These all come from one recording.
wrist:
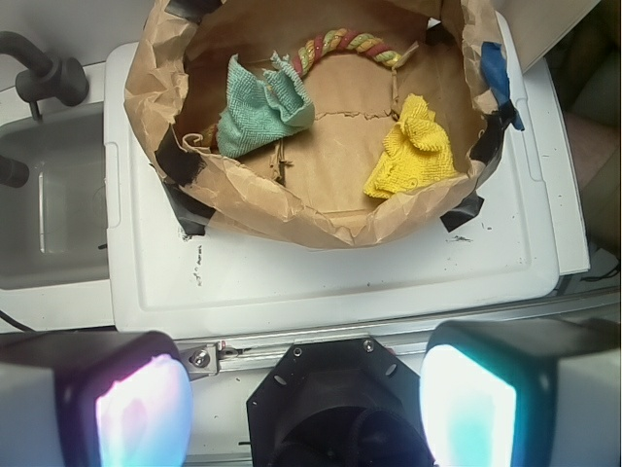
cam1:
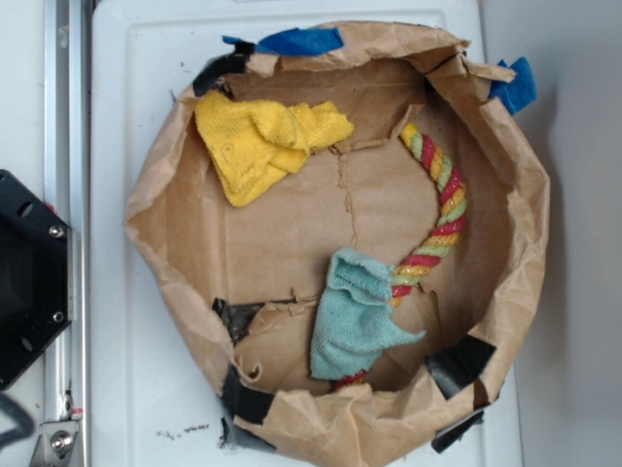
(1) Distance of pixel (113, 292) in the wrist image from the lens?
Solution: around 292 millimetres
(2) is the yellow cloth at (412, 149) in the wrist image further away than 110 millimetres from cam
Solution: yes
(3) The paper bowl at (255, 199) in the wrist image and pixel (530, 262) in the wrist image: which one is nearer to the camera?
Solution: the paper bowl at (255, 199) in the wrist image
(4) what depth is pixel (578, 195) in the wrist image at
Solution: around 284 millimetres
